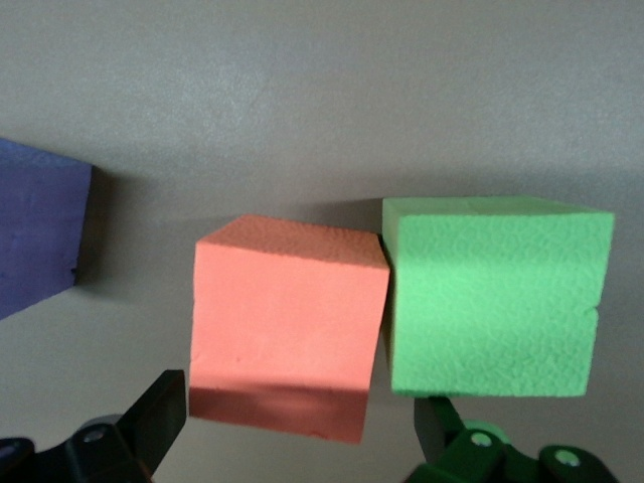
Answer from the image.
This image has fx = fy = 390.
how much do we shift the wrist sideways to center the fingers on the purple block at (36, 235)
In mm, please. Answer: 104 mm to the left.
How far off is the green block at (492, 296) from whoever took this picture, in mm? Answer: 113 mm.
Please state the horizontal and vertical adjustment that aligns the gripper's axis with the green block at (492, 296). In mm, please. Answer: 59 mm to the right, 52 mm up.
